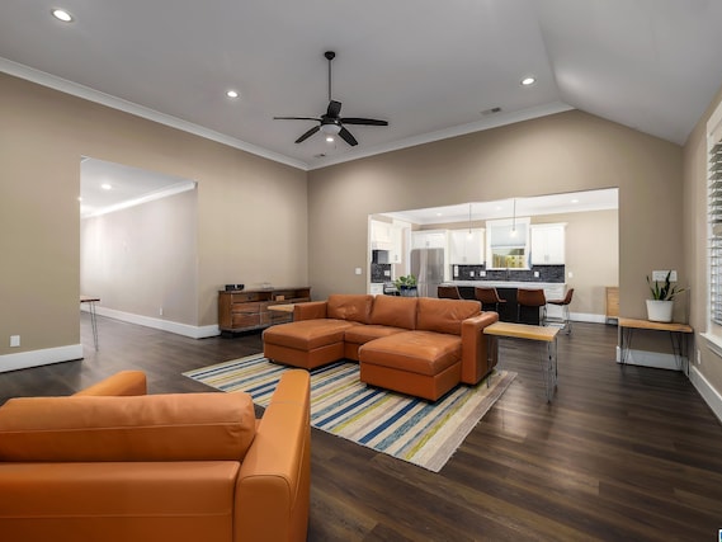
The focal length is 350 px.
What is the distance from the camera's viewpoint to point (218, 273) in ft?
20.0

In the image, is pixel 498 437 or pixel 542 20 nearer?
pixel 498 437

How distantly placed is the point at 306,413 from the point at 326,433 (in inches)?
48.4

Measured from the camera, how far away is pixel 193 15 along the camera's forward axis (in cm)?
315

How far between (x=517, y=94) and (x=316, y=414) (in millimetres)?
4680

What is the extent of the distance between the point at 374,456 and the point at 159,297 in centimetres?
613

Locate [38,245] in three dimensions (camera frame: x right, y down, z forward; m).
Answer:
(-3.97, -0.31, 4.07)

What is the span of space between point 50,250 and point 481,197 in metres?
6.03

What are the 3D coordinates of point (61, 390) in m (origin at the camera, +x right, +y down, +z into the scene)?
(-3.03, 1.21, 3.36)

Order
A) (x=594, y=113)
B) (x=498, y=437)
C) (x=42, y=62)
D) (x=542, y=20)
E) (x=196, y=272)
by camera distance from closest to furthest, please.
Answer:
(x=498, y=437) → (x=542, y=20) → (x=42, y=62) → (x=594, y=113) → (x=196, y=272)

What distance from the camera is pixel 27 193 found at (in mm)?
3992

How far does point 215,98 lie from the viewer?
15.5 feet

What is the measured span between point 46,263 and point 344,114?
4.49 metres

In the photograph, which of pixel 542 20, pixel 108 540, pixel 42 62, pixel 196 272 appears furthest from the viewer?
pixel 196 272

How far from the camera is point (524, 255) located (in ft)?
29.8

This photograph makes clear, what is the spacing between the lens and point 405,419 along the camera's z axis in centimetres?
283

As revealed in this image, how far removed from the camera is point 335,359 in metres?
4.35

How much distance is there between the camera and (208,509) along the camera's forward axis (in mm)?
969

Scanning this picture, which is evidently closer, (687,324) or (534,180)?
(687,324)

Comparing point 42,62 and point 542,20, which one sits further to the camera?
point 42,62

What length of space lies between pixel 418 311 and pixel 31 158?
508cm

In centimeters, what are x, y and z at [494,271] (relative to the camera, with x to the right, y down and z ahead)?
(359, 0, 960)

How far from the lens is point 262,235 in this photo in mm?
6814
